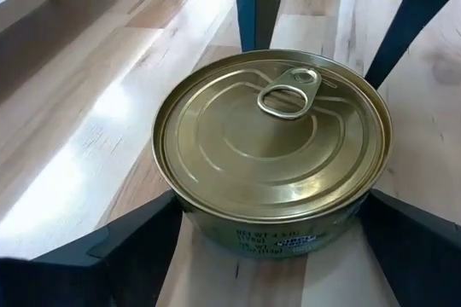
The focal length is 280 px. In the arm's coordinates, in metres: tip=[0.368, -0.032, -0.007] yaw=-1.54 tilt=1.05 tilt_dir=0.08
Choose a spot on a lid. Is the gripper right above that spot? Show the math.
Lid: pixel (272, 127)
Spot straight below the gripper: (274, 204)
Offset right in the picture ≈ 0.001 m
Offset up in the picture ≈ 0.014 m
Picture right, in the arm's axes = (cos(yaw), sin(yaw)) = (cos(-1.54), sin(-1.54)) = (0.031, -1.000)
Picture up, in the arm's axes = (-sin(yaw), cos(yaw)) = (1.000, 0.031)
Move = offset right × picture right + offset up × picture up = 0.001 × (0.031, -1.000) + 0.014 × (1.000, 0.031) = (0.014, -0.001) m
Goal = tip + move = (0.368, -0.032) + (0.014, -0.001) = (0.382, -0.033) m
Length of the move = √(0.014² + (-0.001)²) = 0.014 m
Lined up (within 0.02 m)? 0.014 < 0.02, so yes
